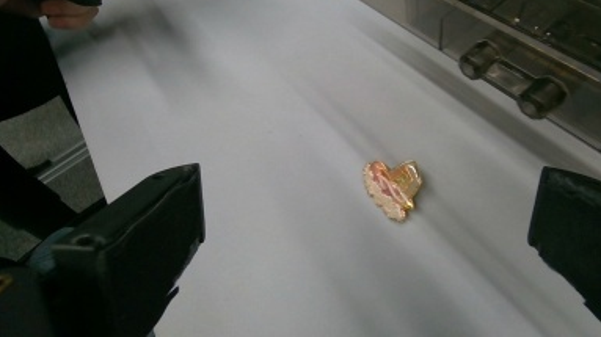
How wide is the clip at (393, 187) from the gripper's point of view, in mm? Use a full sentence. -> The clip at (393, 187) has a width of 28 mm.
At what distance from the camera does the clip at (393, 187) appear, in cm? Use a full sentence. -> The clip at (393, 187) is at a depth of 18.9 cm.
